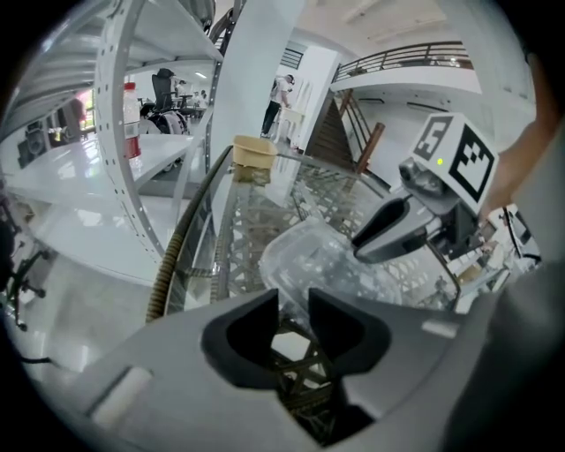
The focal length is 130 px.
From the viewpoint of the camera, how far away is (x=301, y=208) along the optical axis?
249mm

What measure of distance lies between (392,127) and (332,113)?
6.181 feet

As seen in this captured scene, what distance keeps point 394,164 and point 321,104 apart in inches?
107.99

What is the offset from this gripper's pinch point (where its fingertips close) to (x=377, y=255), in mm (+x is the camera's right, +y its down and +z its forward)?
(93, -18, 22)

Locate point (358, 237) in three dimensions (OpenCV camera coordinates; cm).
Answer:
(10.0, 1.8, 17.4)

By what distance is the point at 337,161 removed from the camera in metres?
2.763

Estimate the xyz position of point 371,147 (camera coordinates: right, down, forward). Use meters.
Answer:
(1.944, -1.779, 2.549)

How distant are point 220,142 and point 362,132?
12.463 feet

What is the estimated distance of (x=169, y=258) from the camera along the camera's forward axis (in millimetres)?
95

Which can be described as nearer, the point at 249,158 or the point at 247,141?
the point at 249,158

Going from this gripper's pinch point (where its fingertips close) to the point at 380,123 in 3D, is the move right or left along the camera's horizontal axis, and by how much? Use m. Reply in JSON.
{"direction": "right", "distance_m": 2.016}

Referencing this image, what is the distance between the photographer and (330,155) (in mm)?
2701

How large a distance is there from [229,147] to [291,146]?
275.8 centimetres

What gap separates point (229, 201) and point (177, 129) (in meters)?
1.239

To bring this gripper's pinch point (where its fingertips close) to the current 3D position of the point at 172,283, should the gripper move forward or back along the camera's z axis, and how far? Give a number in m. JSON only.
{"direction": "back", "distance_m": 0.025}

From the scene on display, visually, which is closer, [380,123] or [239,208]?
[239,208]

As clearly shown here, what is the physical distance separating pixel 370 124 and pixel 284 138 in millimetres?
3170

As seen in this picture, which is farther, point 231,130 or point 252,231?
point 231,130

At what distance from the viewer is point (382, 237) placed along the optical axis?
0.437ft

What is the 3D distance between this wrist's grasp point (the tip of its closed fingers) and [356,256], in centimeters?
9.4

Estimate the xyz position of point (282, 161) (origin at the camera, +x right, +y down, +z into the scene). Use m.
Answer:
(-0.016, -0.216, 0.430)

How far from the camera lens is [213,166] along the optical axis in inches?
9.76

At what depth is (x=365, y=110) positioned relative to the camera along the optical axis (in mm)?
3565

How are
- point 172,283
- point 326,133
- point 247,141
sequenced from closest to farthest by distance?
point 172,283 < point 247,141 < point 326,133

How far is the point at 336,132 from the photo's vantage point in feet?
9.976

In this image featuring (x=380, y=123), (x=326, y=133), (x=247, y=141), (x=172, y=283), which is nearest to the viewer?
(x=172, y=283)

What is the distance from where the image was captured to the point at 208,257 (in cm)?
12.3
